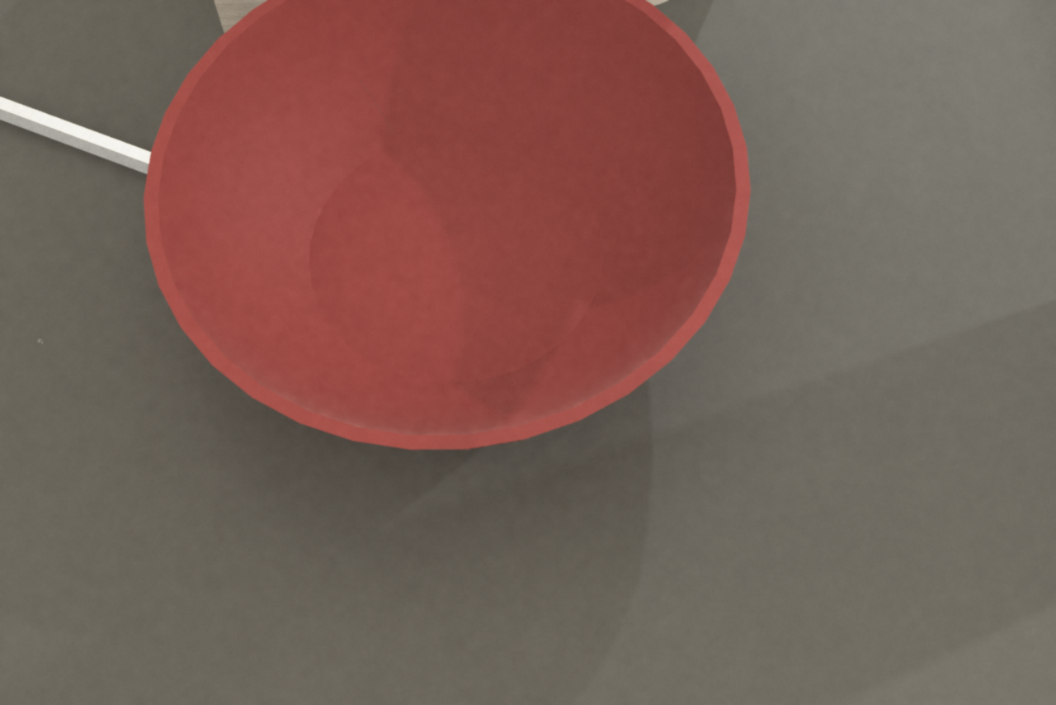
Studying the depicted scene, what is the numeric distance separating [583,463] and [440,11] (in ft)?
0.376

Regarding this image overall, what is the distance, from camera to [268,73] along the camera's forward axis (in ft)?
1.082

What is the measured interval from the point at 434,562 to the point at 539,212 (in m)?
0.088

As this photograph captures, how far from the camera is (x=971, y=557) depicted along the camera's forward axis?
0.299m

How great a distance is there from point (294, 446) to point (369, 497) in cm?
2.1

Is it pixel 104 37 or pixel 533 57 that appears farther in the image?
pixel 104 37

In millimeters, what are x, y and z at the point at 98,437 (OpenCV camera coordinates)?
(-95, 19, 315)

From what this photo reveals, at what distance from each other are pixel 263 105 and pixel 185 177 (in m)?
0.030

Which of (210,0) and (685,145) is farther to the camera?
(210,0)

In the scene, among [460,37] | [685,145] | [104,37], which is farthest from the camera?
[104,37]

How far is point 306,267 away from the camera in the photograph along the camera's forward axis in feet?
1.080

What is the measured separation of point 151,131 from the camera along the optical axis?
0.354m

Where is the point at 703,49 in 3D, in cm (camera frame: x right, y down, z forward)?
(4.5, -7.7, 36.2)

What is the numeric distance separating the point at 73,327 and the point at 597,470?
0.126 metres

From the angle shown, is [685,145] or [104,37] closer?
[685,145]

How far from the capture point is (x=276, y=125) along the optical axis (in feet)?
1.093

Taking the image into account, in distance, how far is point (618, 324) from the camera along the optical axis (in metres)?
0.314

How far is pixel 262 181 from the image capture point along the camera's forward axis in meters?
0.330

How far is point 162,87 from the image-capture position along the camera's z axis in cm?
36.0

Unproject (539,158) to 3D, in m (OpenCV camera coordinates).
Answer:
(0.003, -0.047, 0.343)

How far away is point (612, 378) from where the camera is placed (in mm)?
292

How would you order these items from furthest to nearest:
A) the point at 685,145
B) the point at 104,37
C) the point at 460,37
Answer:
the point at 104,37, the point at 460,37, the point at 685,145

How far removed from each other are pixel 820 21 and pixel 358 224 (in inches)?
5.19
